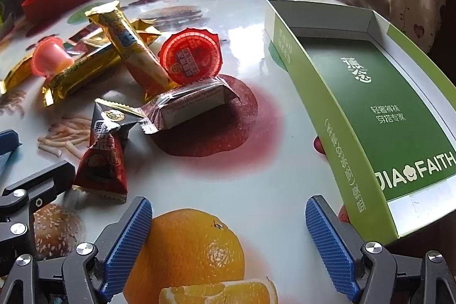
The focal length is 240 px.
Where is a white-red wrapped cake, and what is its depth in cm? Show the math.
Location: (186, 105)
Endpoints: (143, 121), (227, 83)
Span in the image = √((227 − 143)² + (121 − 83)²) = 92 px
Actual span ≈ 6.1 cm
Depth = focal length × actual span / span in the image = 240 × 6.1 / 92 = 15.9 cm
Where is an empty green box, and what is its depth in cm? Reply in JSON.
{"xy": [383, 105], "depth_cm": 16.7}
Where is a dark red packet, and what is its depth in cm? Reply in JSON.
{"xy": [103, 155], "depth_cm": 12.1}
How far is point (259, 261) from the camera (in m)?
0.104
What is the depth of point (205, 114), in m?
0.164
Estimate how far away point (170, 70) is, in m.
0.169
